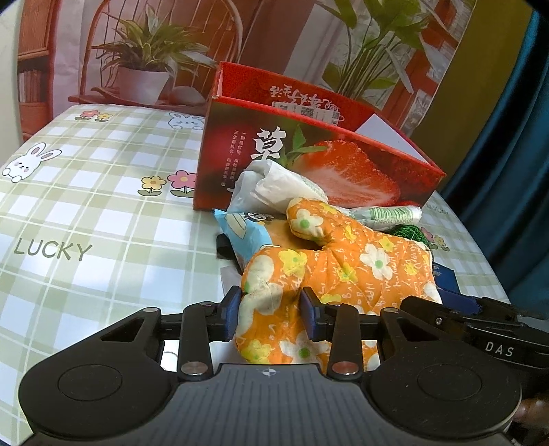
> Of the surface at (238, 209) and the surface at (160, 399), which sits deeper in the scene? Tell me briefly.
The surface at (238, 209).
> Check which of the surface at (378, 305) and the surface at (239, 198) is farther from the camera. Answer in a sentence.
The more distant is the surface at (239, 198).
> The surface at (160, 399) is how far from the surface at (378, 305) in inches? Tell me briefly.
About 6.0 inches apart.
> Checking: how far is the surface at (372, 133) from my camera right now in inches? Answer in a sentence.
I'd estimate 16.0 inches.
> Measure the surface at (239, 198) to the surface at (68, 278), straight line. Give it in inches. Tell me briefly.
Best guess: 6.7 inches.
> In this picture, how far from the camera is the surface at (192, 49) in inches? Tell me briefly.
16.6 inches.
> What is the depth value of the surface at (68, 278) in inches? Tell me briefly.
Around 6.4 inches.
> How far do you reckon the surface at (372, 133) is from the surface at (192, 49) in inches? Tell me briefly.
Straight line: 15.9 inches.
